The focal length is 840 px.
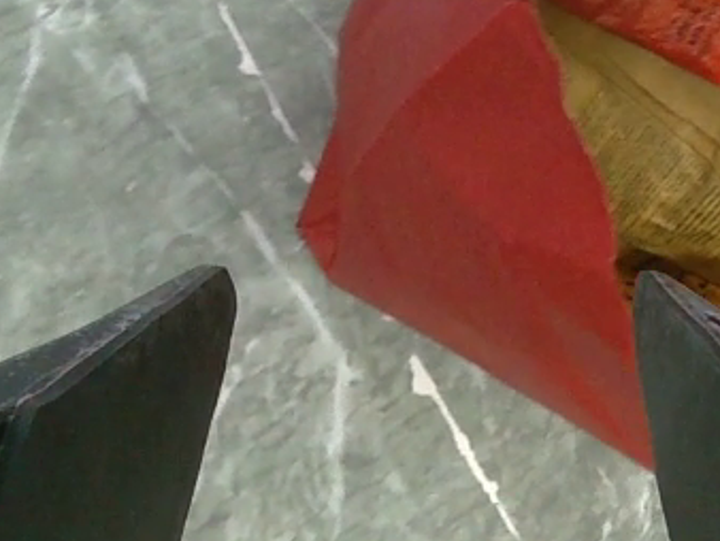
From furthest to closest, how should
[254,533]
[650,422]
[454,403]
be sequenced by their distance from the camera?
[454,403] > [254,533] > [650,422]

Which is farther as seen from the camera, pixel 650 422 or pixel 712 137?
pixel 712 137

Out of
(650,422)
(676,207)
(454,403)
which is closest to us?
(650,422)

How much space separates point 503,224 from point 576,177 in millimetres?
32

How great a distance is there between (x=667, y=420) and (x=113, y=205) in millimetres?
354

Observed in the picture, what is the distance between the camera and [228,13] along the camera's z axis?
0.467 metres

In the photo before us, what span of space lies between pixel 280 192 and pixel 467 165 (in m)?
0.219

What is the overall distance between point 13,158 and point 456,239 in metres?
0.269

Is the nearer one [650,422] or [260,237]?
[650,422]

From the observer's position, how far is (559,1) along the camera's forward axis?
19.7 centimetres

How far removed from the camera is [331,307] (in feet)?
1.392

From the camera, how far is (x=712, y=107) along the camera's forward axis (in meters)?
0.306

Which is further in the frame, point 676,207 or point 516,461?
point 516,461

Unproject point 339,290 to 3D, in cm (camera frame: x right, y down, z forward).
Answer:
(-0.9, 1.0, 42.7)

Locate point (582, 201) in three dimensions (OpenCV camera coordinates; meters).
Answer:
(0.054, -0.017, 0.198)

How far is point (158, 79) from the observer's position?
1.479 ft

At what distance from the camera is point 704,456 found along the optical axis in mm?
102

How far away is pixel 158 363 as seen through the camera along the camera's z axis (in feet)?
0.400

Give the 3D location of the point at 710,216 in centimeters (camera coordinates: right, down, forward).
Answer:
(15.0, -2.3, 34.2)

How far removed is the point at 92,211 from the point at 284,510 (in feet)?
0.560

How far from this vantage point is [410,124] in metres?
0.251

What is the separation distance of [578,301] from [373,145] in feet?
0.326

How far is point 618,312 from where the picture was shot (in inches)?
7.75
